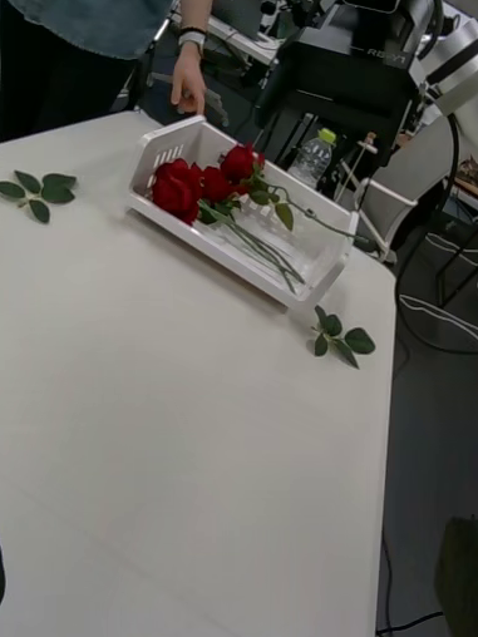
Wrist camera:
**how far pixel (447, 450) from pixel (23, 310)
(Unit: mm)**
That's roughly 1948 mm.

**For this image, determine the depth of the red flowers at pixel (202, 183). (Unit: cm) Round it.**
Depth: 86 cm.

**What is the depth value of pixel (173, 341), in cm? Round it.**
Maybe 62 cm.

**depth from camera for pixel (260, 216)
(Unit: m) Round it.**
Depth: 0.96 m.

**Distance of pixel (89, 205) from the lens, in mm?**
About 746 mm.

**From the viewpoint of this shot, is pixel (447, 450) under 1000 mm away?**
No

